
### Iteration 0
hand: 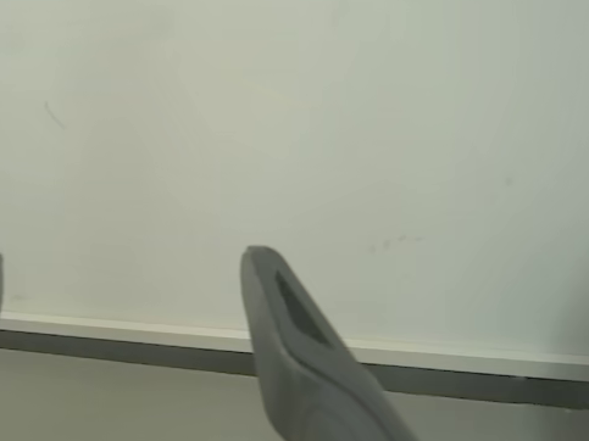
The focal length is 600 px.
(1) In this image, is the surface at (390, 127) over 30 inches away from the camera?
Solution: No.
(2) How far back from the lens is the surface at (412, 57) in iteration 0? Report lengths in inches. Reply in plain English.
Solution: From the lens, the surface at (412, 57) in iteration 0 is about 22.2 inches away.

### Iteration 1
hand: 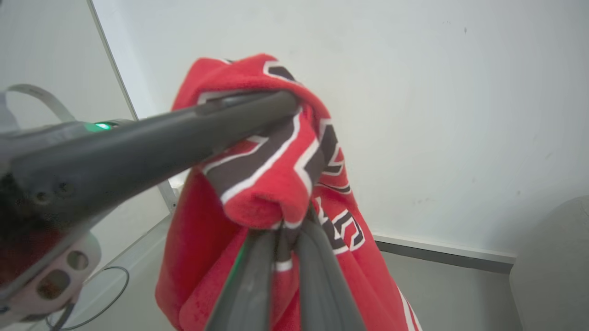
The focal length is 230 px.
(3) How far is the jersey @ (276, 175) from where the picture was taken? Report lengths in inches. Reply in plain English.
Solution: The jersey @ (276, 175) lies at roughly 2.8 inches from the camera.
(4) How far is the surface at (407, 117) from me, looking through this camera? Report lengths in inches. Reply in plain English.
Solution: The estimated depth of the surface at (407, 117) from the camera is 19.4 inches.

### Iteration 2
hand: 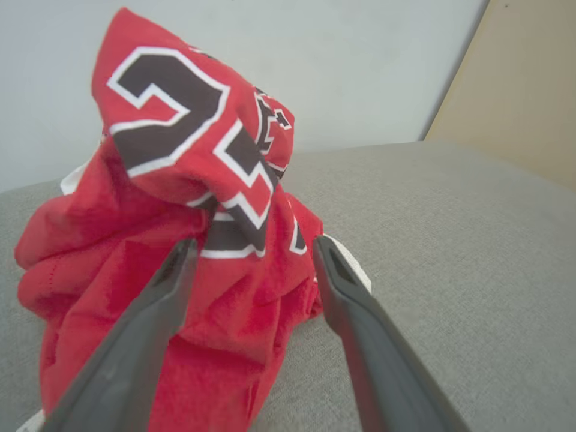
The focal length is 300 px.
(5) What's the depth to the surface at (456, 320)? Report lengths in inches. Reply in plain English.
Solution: The surface at (456, 320) sits 8.2 inches from the camera.
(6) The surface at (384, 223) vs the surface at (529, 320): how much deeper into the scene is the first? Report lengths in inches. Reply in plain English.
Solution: The offset in depth of the surface at (384, 223) relative to the surface at (529, 320) is 3.2 inches.

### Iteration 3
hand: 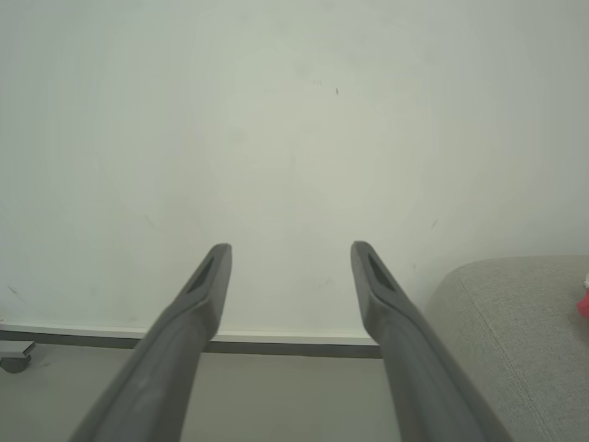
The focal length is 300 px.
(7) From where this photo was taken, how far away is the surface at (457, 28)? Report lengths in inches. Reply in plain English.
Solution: The distance between the lens and the surface at (457, 28) is 17.7 inches.

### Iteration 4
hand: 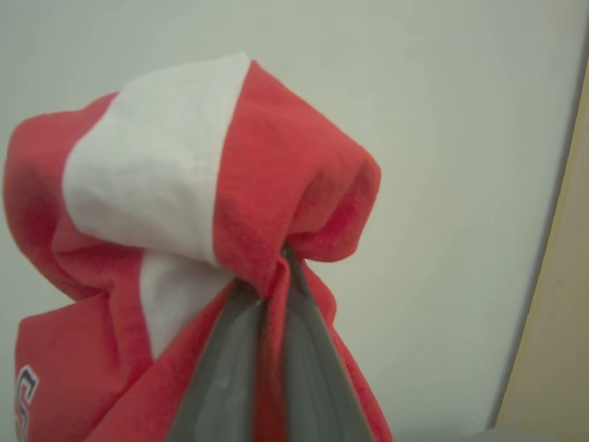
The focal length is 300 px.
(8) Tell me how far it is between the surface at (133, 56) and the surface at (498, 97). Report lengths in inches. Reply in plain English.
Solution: The real-world distance between the surface at (133, 56) and the surface at (498, 97) is approximately 21.0 inches.

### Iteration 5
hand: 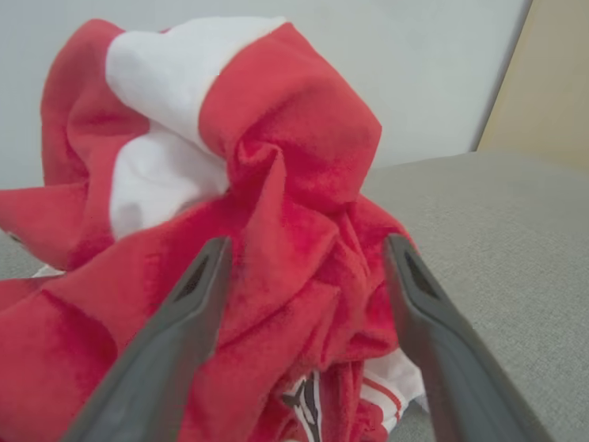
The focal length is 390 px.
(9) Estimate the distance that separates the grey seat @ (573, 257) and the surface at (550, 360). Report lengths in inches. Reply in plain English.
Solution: The grey seat @ (573, 257) and the surface at (550, 360) sit about 6.2 inches from each other.
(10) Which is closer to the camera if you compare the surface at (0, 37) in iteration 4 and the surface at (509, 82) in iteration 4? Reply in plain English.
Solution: For the surface at (0, 37) in iteration 4 versus the surface at (509, 82) in iteration 4, closer to the camera is the surface at (0, 37) in iteration 4.
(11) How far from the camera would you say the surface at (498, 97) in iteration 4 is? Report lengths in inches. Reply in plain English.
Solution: The distance from the camera to the surface at (498, 97) in iteration 4 is 19.8 inches.
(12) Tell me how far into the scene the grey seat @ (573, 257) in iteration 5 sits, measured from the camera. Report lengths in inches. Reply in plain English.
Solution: Seen from the camera, the grey seat @ (573, 257) in iteration 5 lies at a depth of 13.7 inches.
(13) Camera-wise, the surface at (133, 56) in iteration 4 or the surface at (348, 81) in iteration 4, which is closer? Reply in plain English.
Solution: Of the two, the surface at (133, 56) in iteration 4 and the surface at (348, 81) in iteration 4, the one nearest the camera is the surface at (133, 56) in iteration 4.
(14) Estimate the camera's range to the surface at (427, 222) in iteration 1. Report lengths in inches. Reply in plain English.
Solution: The surface at (427, 222) in iteration 1 lies at roughly 23.2 inches from the camera.
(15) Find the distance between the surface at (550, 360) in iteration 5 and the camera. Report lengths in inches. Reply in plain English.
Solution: Measured from the camera, the surface at (550, 360) in iteration 5 is 9.4 inches away.
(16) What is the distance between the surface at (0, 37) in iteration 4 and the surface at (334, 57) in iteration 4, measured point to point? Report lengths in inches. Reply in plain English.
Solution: distance from the surface at (0, 37) in iteration 4 to the surface at (334, 57) in iteration 4 is roughly 14.2 inches
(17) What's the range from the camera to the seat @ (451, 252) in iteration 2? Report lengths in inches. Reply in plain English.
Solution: From the lens, the seat @ (451, 252) in iteration 2 is about 10.9 inches away.
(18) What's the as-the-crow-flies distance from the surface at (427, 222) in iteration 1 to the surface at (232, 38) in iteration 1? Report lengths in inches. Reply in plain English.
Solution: The surface at (427, 222) in iteration 1 and the surface at (232, 38) in iteration 1 are 27.6 inches apart.
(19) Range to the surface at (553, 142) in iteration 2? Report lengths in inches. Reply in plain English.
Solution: From the lens, the surface at (553, 142) in iteration 2 is about 26.1 inches away.
